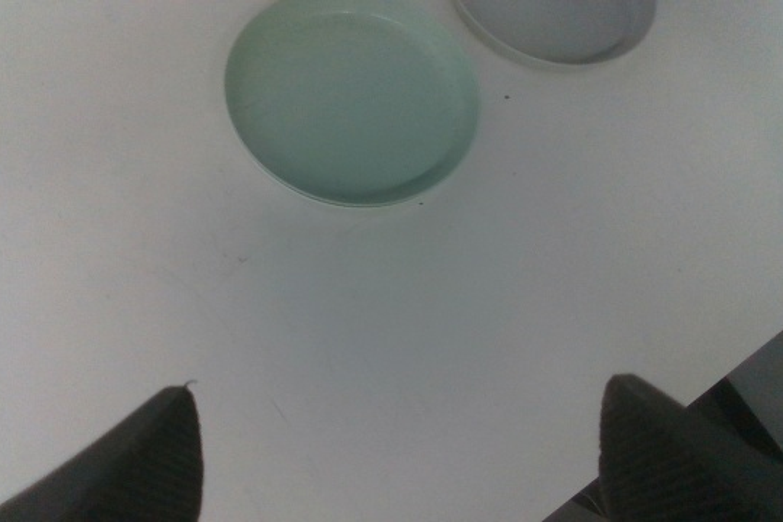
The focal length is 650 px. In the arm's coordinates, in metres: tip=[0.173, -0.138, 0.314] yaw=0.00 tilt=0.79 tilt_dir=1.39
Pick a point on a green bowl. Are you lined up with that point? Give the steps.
Green bowl: pixel (351, 87)
Going straight down, the gripper lands at: (311, 501)
Error right in the image ~ 0.028 m
Error up in the image ~ 0.290 m
Image right, in the arm's axes = (cos(yaw), sin(yaw)) = (cos(0.00), sin(0.00)) = (1.000, 0.000)
Image up, in the arm's axes = (-sin(yaw), cos(yaw)) = (0.000, 1.000)
Move = error right * image right + error up * image up = 0.028 * (1.000, 0.000) + 0.290 * (0.000, 1.000) = (0.028, 0.290) m
Goal = tip + move = (0.173, -0.138) + (0.028, 0.290) = (0.201, 0.152) m
Distance to move = sqrt(0.028**2 + 0.290**2) = 0.291 m
Lined up (within 0.02 m)? 0.291 >= 0.02, so no
